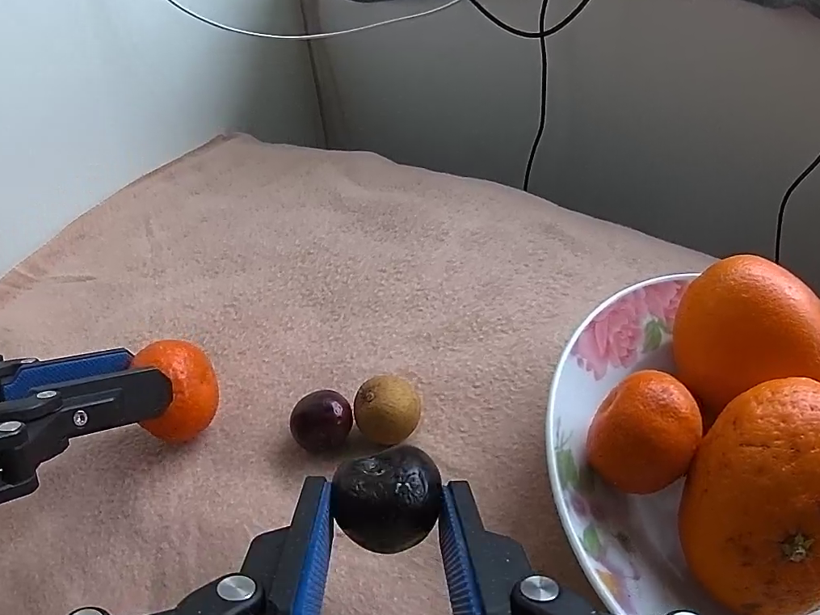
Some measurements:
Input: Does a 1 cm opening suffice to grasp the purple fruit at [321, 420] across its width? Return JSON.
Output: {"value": false}
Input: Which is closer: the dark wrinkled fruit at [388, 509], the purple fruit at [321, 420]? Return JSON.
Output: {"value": "dark wrinkled fruit"}
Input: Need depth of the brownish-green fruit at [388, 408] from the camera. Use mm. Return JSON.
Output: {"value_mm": 177}
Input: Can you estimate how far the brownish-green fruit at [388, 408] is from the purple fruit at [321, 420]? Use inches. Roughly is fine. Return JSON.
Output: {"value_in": 1}
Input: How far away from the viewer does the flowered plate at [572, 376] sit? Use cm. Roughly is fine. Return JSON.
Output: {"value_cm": 16}
